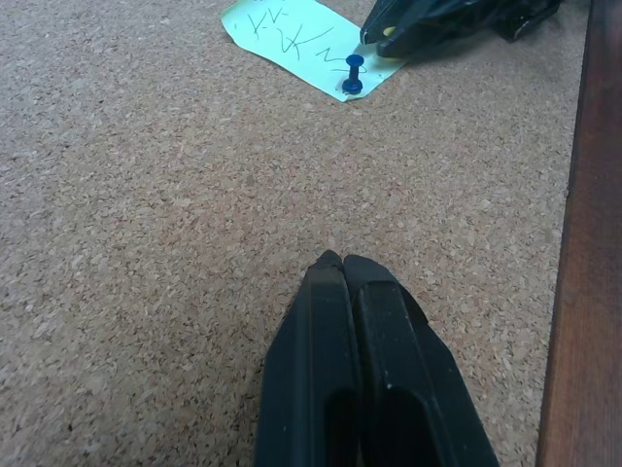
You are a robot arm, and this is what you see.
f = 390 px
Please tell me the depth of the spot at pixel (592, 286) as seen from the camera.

10.8 cm

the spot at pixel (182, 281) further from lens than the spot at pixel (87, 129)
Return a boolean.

False

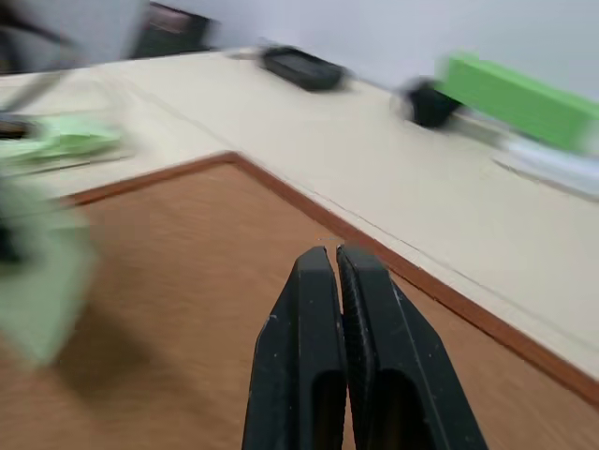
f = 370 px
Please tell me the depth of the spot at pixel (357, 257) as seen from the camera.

8.6 cm

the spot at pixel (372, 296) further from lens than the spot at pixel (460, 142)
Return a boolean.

False

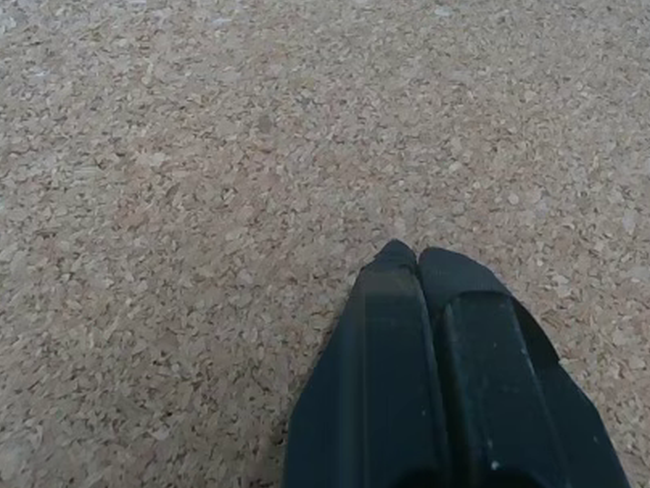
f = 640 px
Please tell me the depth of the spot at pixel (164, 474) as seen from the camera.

8.9 cm

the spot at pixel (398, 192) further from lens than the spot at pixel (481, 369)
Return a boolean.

True

